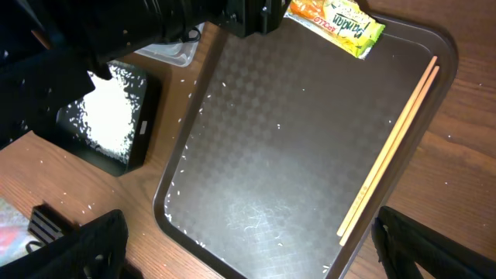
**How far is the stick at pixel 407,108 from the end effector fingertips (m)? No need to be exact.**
0.29 m

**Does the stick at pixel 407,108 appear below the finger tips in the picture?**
no

